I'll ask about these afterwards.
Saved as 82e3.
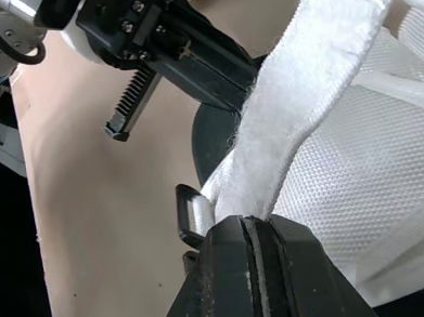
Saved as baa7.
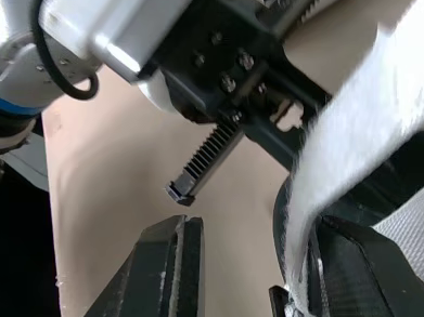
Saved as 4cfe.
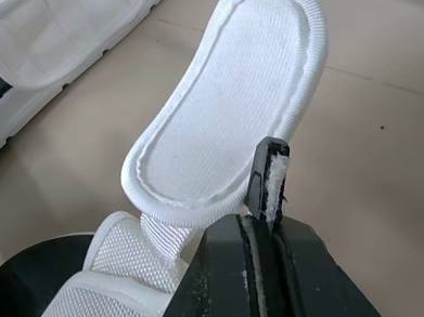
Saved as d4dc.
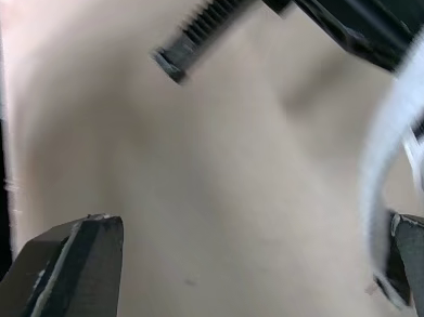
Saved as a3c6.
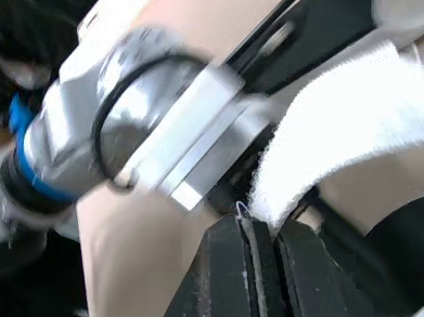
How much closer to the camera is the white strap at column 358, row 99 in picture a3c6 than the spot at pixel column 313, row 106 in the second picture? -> 71 mm.
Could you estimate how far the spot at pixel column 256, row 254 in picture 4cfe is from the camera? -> 73 mm.
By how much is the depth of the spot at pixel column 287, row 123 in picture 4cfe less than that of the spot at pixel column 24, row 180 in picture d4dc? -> 129 mm.
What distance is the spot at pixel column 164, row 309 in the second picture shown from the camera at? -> 61 mm.
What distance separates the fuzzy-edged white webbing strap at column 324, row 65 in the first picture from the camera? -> 79 mm.
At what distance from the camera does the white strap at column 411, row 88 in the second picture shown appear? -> 72 mm.
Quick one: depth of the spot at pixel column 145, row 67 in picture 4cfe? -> 257 mm.
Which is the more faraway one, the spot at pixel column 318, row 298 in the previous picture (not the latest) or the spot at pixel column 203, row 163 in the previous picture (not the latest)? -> The spot at pixel column 203, row 163 in the previous picture (not the latest).
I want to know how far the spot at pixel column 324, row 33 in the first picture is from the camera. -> 79 mm.
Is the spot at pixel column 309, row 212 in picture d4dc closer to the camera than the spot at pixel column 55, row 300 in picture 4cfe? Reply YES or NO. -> NO.
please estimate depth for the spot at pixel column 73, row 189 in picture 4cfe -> 239 mm.
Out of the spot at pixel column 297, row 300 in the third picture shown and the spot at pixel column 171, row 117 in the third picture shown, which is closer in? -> The spot at pixel column 297, row 300 in the third picture shown.
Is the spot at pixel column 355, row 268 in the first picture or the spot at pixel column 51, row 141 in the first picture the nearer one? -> The spot at pixel column 355, row 268 in the first picture.
